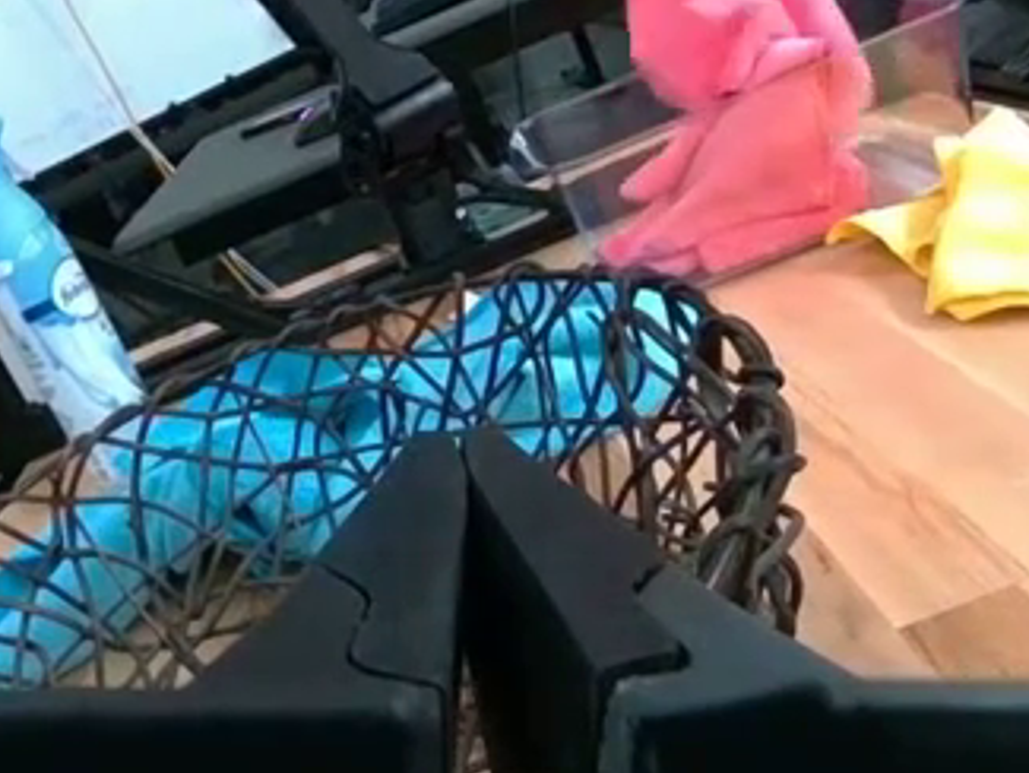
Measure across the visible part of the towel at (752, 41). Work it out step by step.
True span ≈ 12.4 cm
Opposite edges: (629, 30), (859, 52)
Apparent span = √((859 - 629)² + (52 - 30)²) = 231 px
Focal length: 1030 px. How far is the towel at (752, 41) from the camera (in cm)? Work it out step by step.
Distance = focal length · true span / apparent span = 1030 · 12.4 / 231 = 55.3 cm
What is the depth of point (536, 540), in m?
0.08
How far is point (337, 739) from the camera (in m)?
0.03
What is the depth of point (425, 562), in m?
0.07
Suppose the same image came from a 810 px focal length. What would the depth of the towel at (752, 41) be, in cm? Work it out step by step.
Distance = focal length · true span / apparent span = 810 · 12.4 / 231 = 43.5 cm
